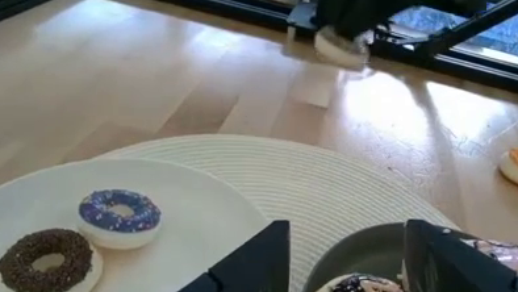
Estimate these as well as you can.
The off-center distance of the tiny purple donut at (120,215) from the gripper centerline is thirteen centimetres left.
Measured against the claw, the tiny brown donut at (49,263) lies left.
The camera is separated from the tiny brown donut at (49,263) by twenty-two centimetres.
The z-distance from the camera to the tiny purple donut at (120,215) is twenty-six centimetres.
